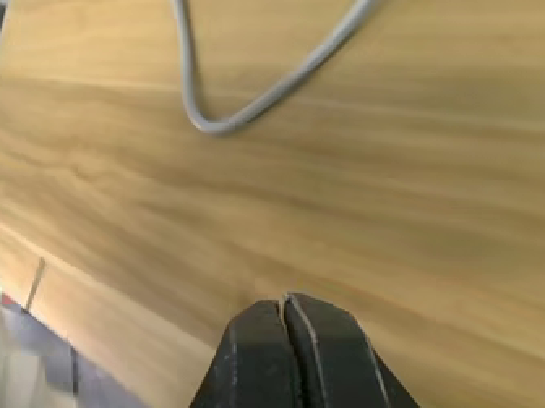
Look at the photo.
Compute the depth of the spot at pixel (140, 119) in camera coordinates. Answer in centimetres.
Answer:
43.7 cm
Depth difference? the spot at pixel (88, 224) vs. the spot at pixel (474, 8). Answer in centimetres.
Answer:
18.7 cm
Of the spot at pixel (187, 253) and the spot at pixel (394, 96), which one is farther from the camera?
Answer:
the spot at pixel (187, 253)
From the camera, how far is the spot at pixel (206, 269)? Answer in centimetres.
Answer:
35.6 cm
How far away from the viewer does the spot at pixel (239, 15) sit? Answer in centimetres.
Answer:
38.2 cm
What is the direct line distance between the spot at pixel (474, 8) and the spot at pixel (88, 224)? Answer in centimetres.
Answer:
30.3 cm
